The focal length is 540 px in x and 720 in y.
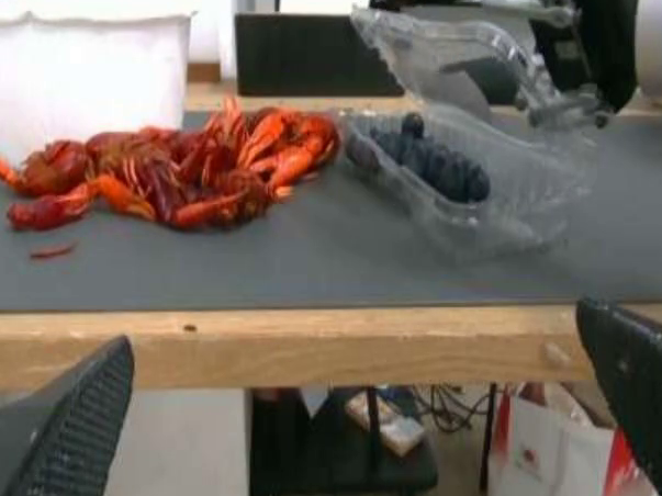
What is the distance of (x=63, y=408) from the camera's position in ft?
0.295

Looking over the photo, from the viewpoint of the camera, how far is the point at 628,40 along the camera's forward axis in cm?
25.7

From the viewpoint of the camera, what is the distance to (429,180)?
373 mm

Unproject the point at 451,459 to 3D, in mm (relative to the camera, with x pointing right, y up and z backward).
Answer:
(307, -406, -1364)

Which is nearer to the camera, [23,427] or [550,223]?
[23,427]

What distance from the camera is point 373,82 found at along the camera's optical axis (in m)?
0.734

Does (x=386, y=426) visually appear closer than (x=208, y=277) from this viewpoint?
No

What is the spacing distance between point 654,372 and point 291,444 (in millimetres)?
1178

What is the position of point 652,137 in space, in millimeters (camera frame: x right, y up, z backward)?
(337, 86, -583)

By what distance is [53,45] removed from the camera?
0.374 meters

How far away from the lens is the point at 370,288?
28.1 centimetres

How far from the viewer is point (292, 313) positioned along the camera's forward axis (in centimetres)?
25.8

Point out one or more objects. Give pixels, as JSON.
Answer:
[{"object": "lid", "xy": [450, 58]}]

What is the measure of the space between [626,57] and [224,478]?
0.987 metres

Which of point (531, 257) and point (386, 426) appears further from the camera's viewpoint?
point (386, 426)

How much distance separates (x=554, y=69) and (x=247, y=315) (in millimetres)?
178

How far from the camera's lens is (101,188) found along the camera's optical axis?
0.346 metres

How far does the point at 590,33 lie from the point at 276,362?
0.186 meters
